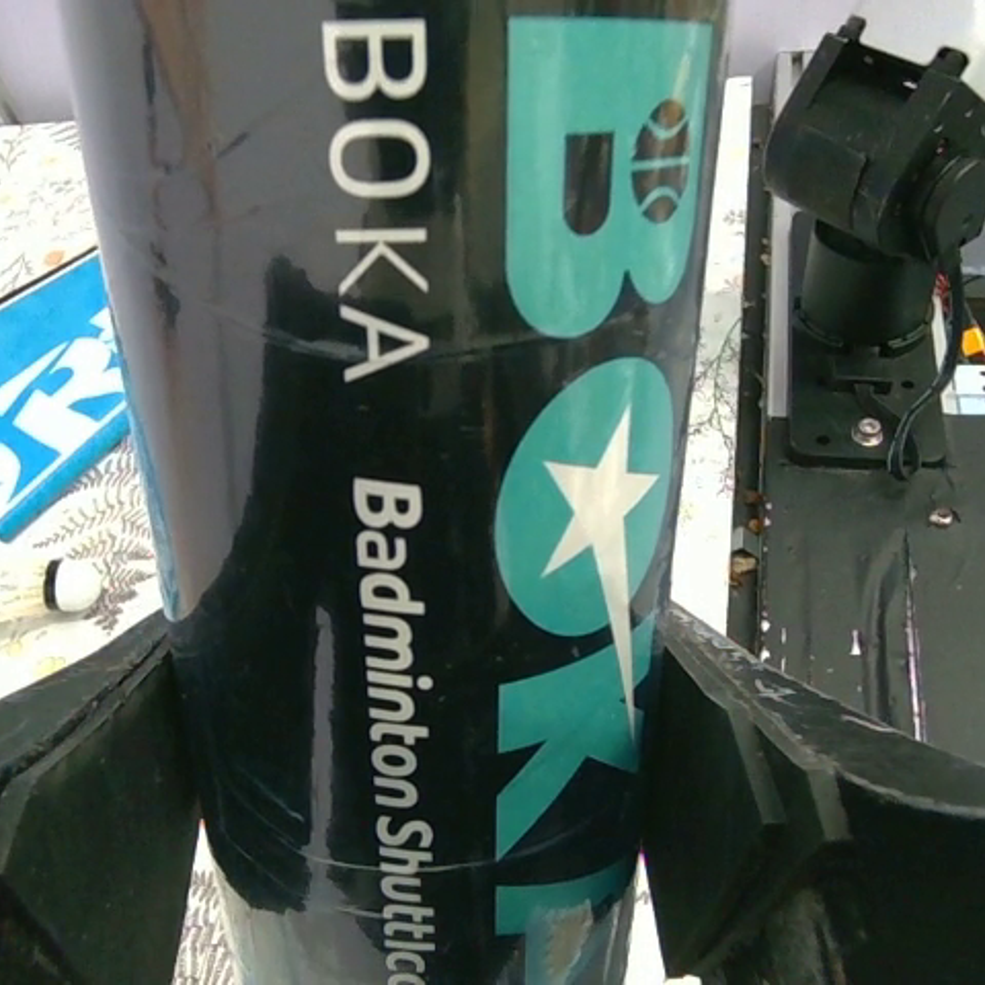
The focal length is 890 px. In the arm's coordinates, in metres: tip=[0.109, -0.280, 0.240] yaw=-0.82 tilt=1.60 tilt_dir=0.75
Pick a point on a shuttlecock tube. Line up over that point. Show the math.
Shuttlecock tube: pixel (397, 179)
Where the gripper would land: (559, 957)
Offset right in the image ≈ 0.016 m, ignoring height (the point only appears left of the landing spot because of the viewpoint)
Offset up in the image ≈ -0.023 m, ignoring height (the point only appears above the landing spot because of the viewpoint)
Image right, in the arm's axes = (cos(yaw), sin(yaw)) = (cos(-0.82), sin(-0.82)) = (0.682, -0.731)
Image up, in the arm's axes = (-sin(yaw), cos(yaw)) = (0.731, 0.682)
Move = offset right × image right + offset up × image up = 0.016 × (0.682, -0.731) + (-0.023) × (0.731, 0.682) = (-0.006, -0.027) m
New position = tip + move = (0.109, -0.280) + (-0.006, -0.027) = (0.103, -0.307) m
Distance to move = √((-0.006)² + (-0.027)²) = 0.028 m
Lined up before the move (within 0.02 m)? 0.028 ≥ 0.02, so no
